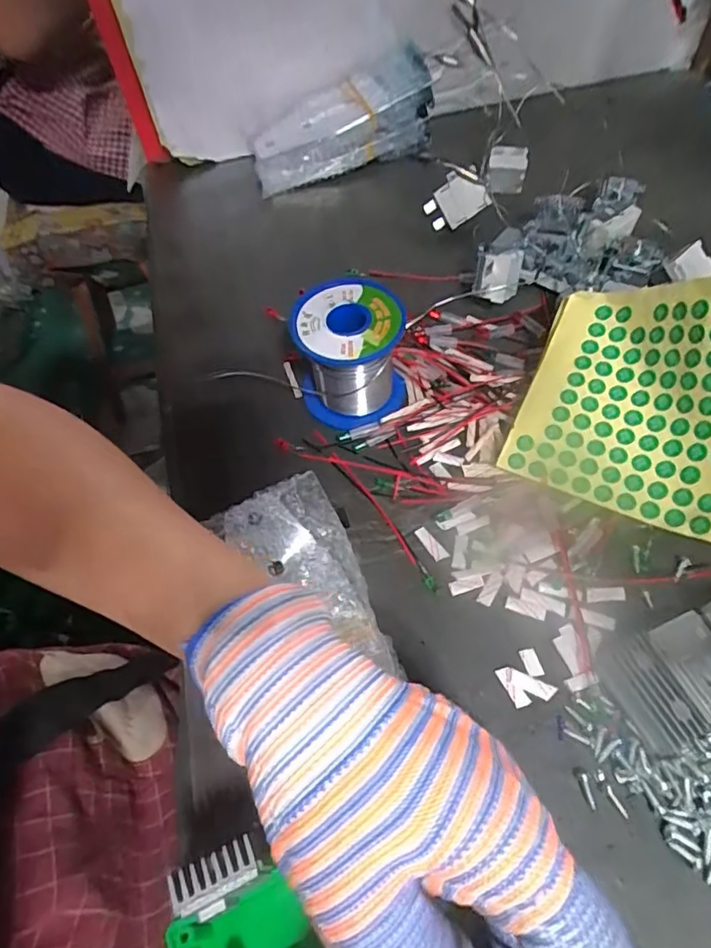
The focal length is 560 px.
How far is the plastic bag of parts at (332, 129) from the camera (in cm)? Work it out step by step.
Endpoints: (259, 181), (432, 85)
Real span ≈ 17.5 cm
Span in pixels = sqrt((432 - 259)^2 + (181 - 85)^2) = 198 px
Depth = focal length * real span / span in pixels = 560 * 17.5 / 198 = 49.5 cm
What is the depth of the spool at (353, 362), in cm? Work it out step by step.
Endpoints: (346, 277), (346, 429)
Real span ≈ 9.2 cm
Span in pixels = 429 - 277 = 152 px
Depth = focal length * real span / span in pixels = 560 * 9.2 / 152 = 33.9 cm
